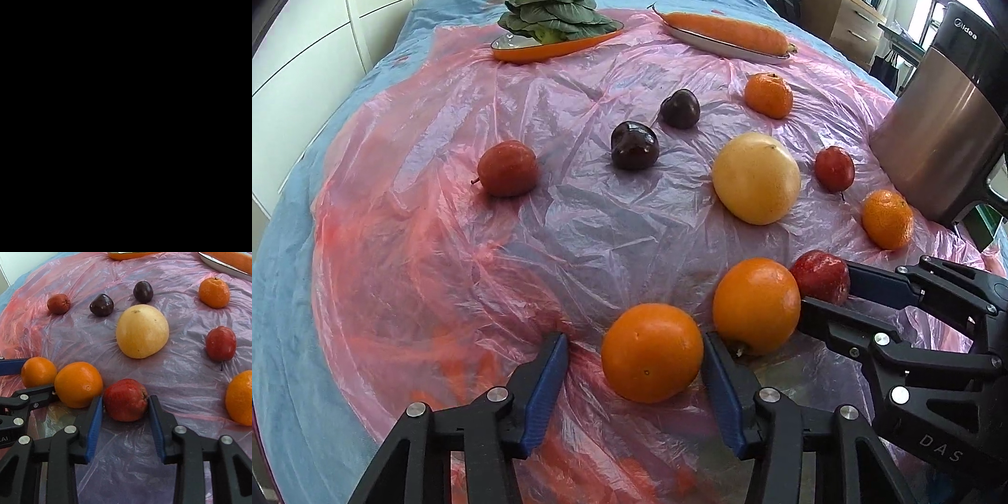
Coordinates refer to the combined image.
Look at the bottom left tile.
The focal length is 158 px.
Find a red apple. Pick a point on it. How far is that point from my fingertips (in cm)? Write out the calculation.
Where the fingertips would meet: at (126, 402), depth ≈ 12.9 cm
Red apple: at (126, 399), depth ≈ 10.4 cm
Ahead = object depth - fingertip depth = 10.4 - 12.9 = -2.5 cm
Right of the fingertips ≈ 0.0 cm
Down from the fingertips ≈ -0.9 cm
Straight-line distance = √(ahead² + right² + down²) = √((-2.5)² + 0.0² + (-0.9)²) = 2.7 cm
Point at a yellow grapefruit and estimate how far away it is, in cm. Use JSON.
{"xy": [142, 330], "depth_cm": 13.0}
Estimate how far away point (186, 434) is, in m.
0.071
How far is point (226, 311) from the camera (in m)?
0.159
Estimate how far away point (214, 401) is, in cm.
10.6
